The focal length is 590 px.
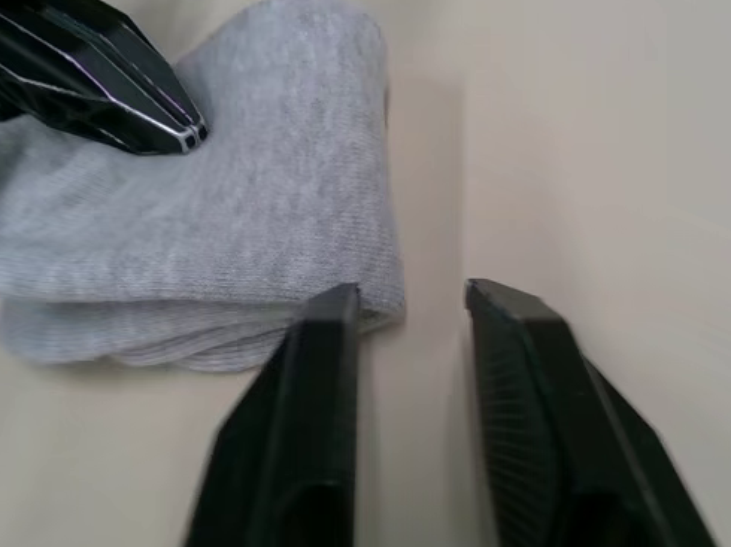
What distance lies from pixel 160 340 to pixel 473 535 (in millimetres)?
68

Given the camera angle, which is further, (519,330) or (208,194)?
(208,194)

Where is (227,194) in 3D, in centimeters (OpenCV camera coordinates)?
(-2.9, -1.7, 12.3)

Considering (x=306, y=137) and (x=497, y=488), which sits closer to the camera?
(x=497, y=488)

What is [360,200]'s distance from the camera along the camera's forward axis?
4.49 inches

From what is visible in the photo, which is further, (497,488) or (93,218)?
(93,218)

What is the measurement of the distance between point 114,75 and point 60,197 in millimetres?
34

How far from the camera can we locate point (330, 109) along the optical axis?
129 mm

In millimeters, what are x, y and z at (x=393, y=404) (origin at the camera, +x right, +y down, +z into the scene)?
(5, 25, 111)

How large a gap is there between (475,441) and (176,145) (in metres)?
0.099

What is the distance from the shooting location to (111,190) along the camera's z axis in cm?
14.3

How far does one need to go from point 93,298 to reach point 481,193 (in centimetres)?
8.8

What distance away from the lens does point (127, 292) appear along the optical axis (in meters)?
0.107

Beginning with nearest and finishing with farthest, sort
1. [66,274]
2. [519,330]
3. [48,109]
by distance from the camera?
[519,330] < [66,274] < [48,109]

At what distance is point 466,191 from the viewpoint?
0.469 feet

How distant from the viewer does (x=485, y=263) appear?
4.97 inches

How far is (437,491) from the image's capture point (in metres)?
0.099

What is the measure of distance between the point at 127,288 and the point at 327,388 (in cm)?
5.6

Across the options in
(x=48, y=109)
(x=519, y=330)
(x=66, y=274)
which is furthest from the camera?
(x=48, y=109)

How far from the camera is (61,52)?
5.76 inches

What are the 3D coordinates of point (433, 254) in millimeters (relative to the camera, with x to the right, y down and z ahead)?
(15, -4, 133)

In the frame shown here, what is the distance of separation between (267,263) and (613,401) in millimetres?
62

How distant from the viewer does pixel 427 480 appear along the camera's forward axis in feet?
0.331
